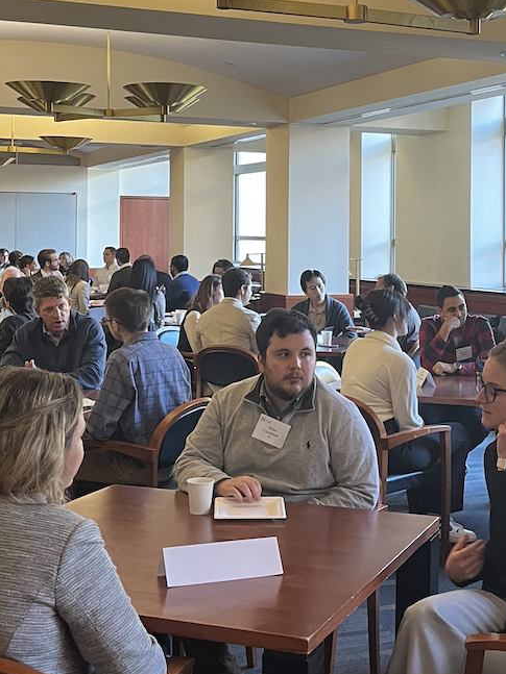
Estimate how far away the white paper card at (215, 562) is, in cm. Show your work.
Edge pixels: (164, 567), (280, 555)
Physical size ≈ 24.9 cm
Size in pixels = sqrt((280 - 164)^2 + (567 - 555)^2) = 117 px
Focal length ≈ 1060 px
Depth = focal length * physical size / size in pixels = 1060 * 24.9 / 117 = 225.6 cm
